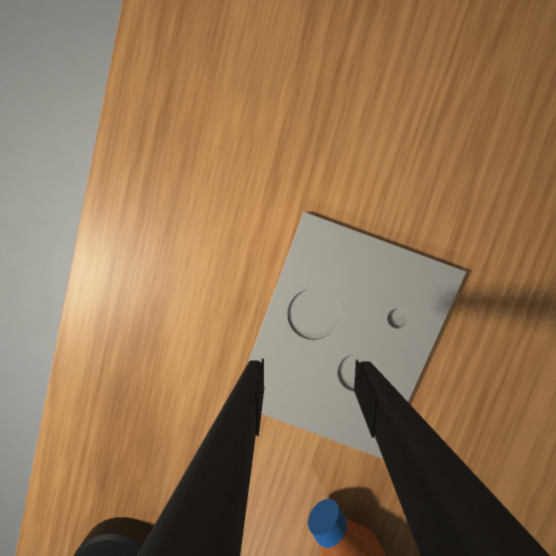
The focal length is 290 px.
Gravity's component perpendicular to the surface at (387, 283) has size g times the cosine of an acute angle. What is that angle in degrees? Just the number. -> 0
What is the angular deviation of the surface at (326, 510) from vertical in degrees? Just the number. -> 0
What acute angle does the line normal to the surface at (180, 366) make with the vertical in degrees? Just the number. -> 0
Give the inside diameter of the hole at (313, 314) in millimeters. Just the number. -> 44
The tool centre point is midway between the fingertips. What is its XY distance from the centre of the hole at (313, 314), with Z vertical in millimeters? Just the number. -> 12
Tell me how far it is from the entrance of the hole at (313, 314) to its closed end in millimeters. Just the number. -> 3
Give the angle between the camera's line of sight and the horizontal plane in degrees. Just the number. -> 83
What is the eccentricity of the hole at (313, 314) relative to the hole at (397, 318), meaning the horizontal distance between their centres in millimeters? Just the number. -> 70
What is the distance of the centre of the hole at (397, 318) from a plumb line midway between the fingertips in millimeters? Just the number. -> 82
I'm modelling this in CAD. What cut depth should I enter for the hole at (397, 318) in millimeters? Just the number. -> 6
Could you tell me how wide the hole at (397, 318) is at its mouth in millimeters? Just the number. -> 17
